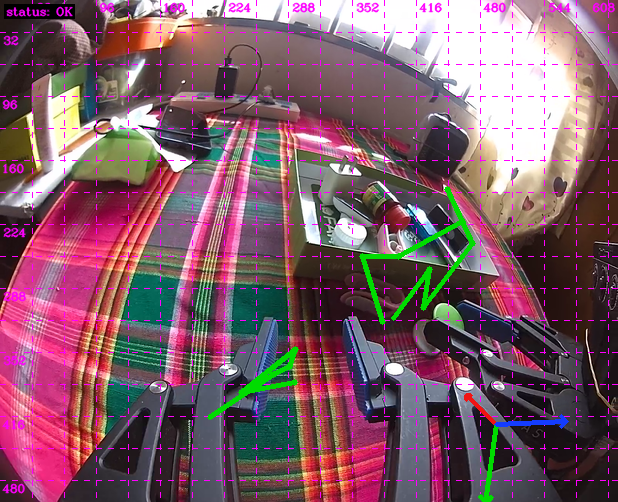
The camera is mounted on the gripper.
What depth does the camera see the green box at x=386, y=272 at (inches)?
around 7.1 in

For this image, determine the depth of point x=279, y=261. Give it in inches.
around 7.1 in

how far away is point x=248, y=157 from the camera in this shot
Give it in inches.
around 10.3 in

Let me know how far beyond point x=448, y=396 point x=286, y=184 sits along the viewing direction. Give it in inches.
around 7.3 in

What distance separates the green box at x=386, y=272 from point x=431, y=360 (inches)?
around 3.2 in

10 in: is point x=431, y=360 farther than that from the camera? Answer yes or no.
no

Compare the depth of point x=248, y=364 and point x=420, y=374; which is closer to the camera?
point x=248, y=364

